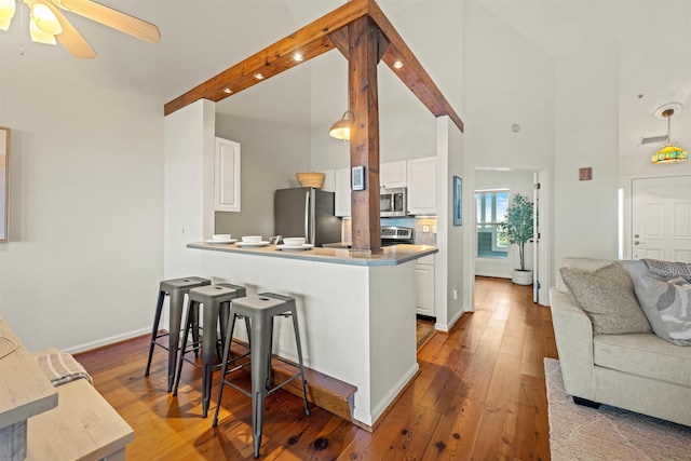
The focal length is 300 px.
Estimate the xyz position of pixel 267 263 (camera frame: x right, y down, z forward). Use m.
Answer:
(-0.61, 0.26, 2.37)

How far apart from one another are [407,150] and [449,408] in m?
3.36

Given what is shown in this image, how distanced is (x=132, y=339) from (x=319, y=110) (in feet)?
14.0

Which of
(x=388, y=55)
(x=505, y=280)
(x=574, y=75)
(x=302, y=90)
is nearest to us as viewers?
(x=388, y=55)

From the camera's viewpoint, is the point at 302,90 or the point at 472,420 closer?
the point at 472,420

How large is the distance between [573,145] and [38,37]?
5500 millimetres

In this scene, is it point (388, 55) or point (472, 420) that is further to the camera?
point (388, 55)

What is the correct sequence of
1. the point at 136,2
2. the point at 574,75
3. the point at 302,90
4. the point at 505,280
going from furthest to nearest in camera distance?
1. the point at 505,280
2. the point at 302,90
3. the point at 574,75
4. the point at 136,2

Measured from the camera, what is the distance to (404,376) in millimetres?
2287

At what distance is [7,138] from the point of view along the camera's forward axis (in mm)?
2453

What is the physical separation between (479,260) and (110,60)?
717 centimetres

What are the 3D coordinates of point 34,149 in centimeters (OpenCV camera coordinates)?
(-268, -70, 261)

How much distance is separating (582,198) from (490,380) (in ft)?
10.4

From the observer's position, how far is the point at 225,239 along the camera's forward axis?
2947 mm

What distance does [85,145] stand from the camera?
2.89 metres

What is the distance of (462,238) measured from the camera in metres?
4.10

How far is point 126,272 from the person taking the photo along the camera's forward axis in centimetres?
321

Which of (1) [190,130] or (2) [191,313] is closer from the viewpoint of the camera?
(2) [191,313]

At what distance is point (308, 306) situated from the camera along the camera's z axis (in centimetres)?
214

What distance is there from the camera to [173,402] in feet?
6.85

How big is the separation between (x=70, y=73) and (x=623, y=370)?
486cm

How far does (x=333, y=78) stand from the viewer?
17.0 ft

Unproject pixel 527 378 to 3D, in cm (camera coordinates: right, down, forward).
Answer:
(145, 118, 242)
